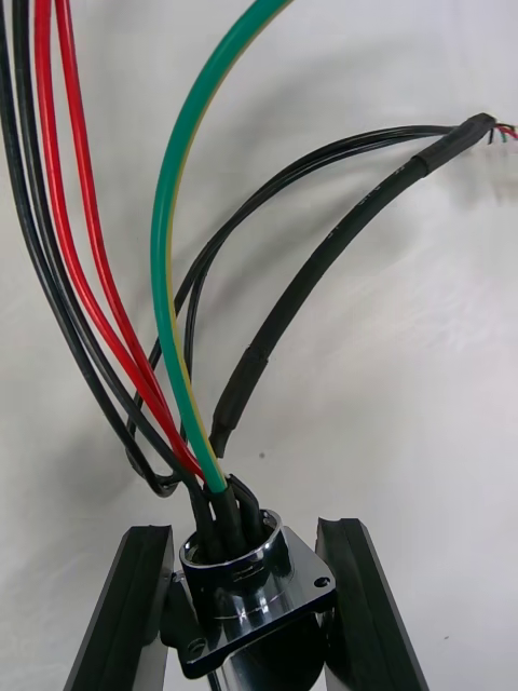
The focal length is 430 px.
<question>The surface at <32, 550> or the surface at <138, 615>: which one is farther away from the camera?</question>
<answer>surface at <32, 550></answer>
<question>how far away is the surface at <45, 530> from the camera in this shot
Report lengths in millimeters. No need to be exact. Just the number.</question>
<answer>102</answer>
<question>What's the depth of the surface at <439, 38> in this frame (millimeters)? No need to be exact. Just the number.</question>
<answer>119</answer>
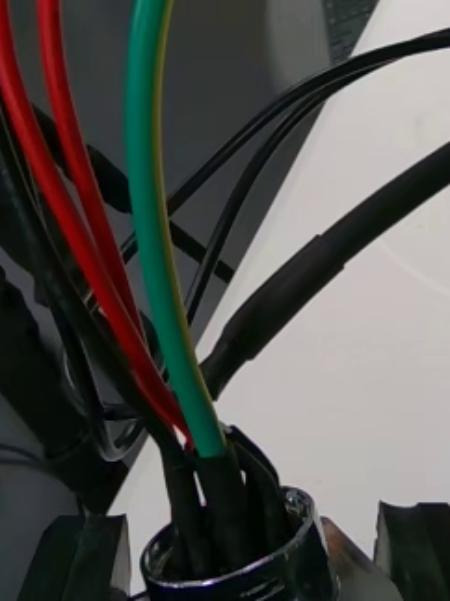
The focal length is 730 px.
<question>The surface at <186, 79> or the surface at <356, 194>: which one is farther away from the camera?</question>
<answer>surface at <186, 79></answer>
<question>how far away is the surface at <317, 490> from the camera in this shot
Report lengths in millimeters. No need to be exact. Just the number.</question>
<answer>368</answer>
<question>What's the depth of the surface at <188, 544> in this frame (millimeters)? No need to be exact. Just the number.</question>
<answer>100</answer>
